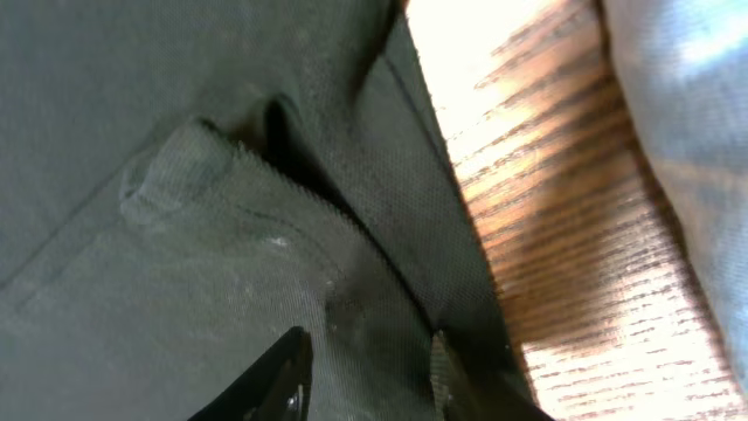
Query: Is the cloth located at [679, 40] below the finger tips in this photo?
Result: no
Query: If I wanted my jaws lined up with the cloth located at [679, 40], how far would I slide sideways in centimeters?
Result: right 3.8
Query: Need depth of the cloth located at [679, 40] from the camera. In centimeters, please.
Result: 4.6
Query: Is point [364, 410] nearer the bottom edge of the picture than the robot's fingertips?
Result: yes
